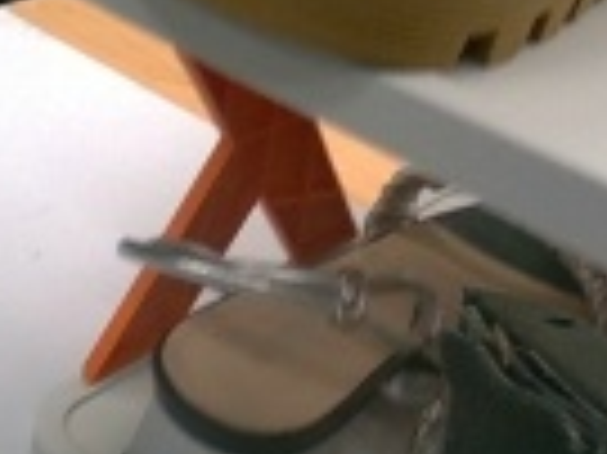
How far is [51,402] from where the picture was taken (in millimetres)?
307

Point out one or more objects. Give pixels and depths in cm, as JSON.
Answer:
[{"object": "orange brace", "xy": [231, 209], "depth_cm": 32.8}]

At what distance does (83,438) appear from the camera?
30.0 centimetres

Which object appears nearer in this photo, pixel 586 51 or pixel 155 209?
pixel 586 51

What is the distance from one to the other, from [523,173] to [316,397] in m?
0.127

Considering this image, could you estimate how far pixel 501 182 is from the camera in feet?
0.519

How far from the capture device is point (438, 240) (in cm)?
39.9

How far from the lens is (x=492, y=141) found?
0.520 feet

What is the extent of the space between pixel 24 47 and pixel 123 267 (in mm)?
198

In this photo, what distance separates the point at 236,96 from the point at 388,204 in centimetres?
11.3

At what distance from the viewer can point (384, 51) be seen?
6.49 inches

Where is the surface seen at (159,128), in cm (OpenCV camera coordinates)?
(-7.2, -4.9, 48.3)

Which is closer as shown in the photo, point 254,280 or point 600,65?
point 600,65

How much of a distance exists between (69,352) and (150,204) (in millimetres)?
104

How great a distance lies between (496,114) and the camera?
162 millimetres

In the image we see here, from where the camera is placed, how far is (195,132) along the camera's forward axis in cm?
48.3

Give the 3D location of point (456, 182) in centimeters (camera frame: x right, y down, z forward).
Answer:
(2.3, -0.7, 16.2)
